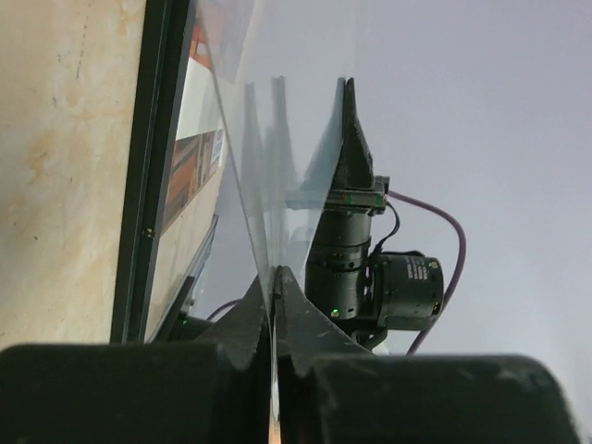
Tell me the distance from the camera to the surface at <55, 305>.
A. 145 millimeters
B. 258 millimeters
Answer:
A
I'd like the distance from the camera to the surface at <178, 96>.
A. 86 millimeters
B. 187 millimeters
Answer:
B
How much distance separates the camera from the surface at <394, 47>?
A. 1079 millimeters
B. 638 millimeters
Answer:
B
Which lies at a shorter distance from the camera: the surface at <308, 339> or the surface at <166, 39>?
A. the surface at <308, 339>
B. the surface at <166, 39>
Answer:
A
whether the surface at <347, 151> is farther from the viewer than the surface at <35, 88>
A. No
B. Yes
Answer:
B
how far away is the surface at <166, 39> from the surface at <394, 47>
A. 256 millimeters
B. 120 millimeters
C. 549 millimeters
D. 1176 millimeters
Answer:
C
